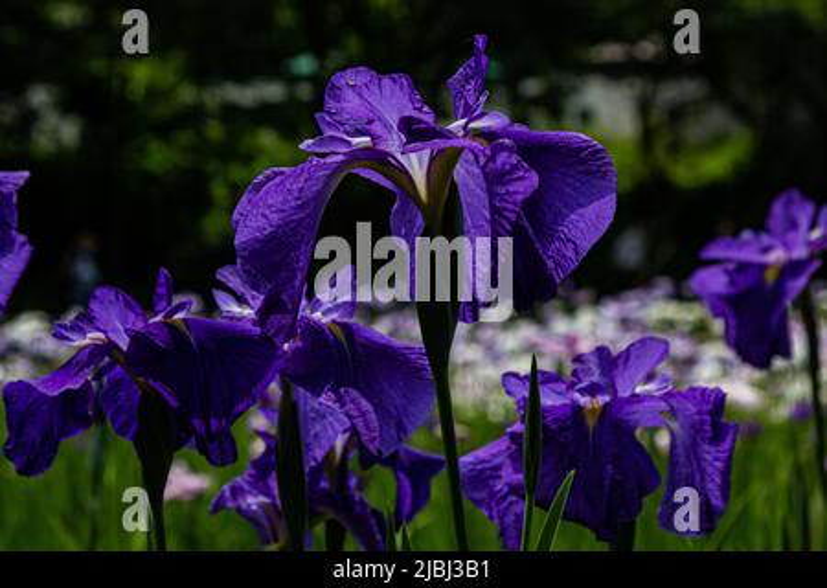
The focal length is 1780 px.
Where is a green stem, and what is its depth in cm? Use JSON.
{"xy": [438, 362], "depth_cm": 72.2}
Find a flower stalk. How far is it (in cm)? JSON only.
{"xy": [291, 469], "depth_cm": 76.3}
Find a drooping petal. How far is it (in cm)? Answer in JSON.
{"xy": [285, 234], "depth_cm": 72.6}
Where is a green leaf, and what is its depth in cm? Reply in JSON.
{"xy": [532, 452], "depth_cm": 73.5}
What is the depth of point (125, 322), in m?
0.79
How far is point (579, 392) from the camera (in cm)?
82.8
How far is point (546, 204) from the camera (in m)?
0.74
